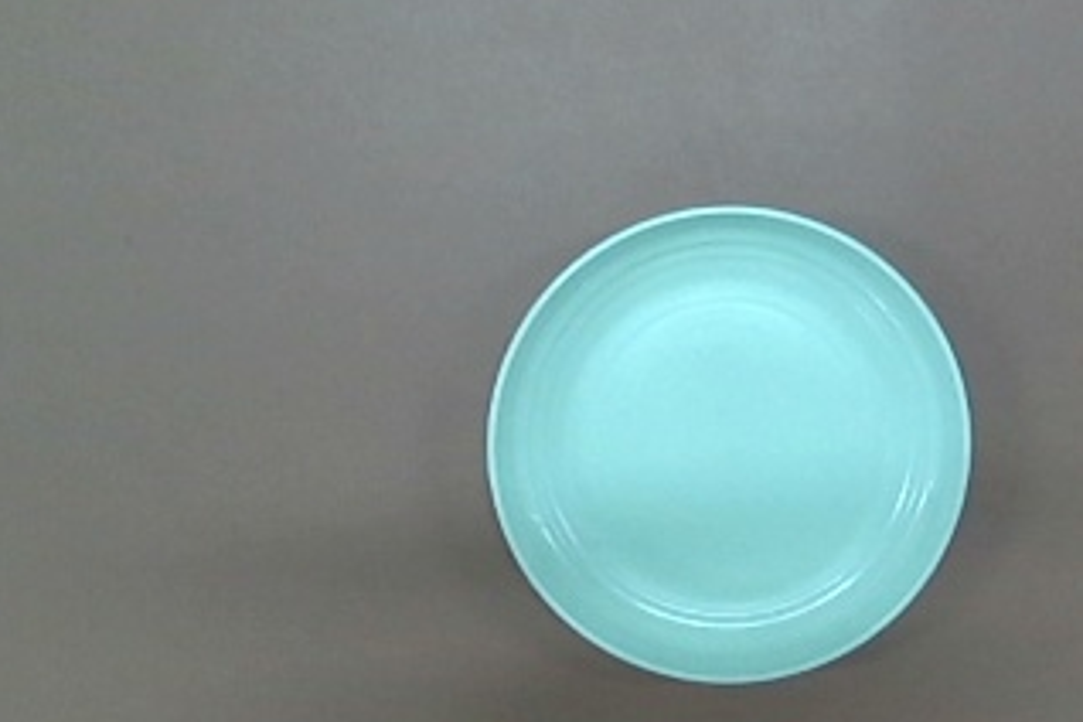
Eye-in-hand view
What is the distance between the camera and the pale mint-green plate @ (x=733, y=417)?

approximately 55.7 centimeters

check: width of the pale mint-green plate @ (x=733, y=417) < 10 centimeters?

no

